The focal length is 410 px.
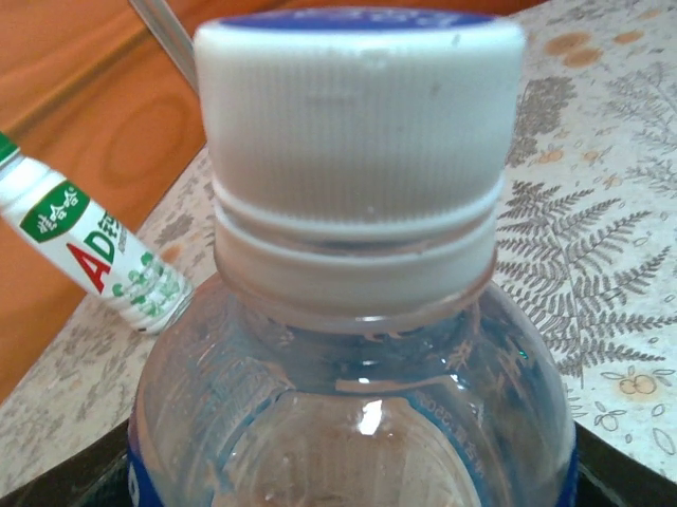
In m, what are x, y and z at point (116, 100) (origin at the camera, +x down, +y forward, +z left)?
(-0.237, 0.639, 0.347)

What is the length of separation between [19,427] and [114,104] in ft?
1.54

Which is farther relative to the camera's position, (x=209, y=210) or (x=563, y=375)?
(x=209, y=210)

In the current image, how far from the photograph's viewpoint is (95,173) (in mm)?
603

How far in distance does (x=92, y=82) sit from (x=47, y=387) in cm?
44.1

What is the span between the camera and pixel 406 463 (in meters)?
0.06

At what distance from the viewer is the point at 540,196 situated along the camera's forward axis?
0.28m

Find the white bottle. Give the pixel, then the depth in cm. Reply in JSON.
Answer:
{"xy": [95, 248], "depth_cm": 32.5}

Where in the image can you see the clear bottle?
[354, 423]

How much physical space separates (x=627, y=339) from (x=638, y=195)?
0.10 metres

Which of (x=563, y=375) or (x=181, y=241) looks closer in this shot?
(x=563, y=375)

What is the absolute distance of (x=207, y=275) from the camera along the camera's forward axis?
420mm

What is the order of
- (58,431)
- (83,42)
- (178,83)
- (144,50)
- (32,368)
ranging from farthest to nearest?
(178,83) > (144,50) > (83,42) > (32,368) > (58,431)

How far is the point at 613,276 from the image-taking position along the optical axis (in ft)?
0.73

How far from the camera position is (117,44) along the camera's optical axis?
2.121 feet

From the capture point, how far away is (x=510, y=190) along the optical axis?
30.2cm

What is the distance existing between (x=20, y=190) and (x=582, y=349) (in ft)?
1.22

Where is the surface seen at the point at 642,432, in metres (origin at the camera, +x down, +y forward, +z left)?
(0.076, 0.171, -0.127)

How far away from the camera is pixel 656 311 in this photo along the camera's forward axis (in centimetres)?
20.1
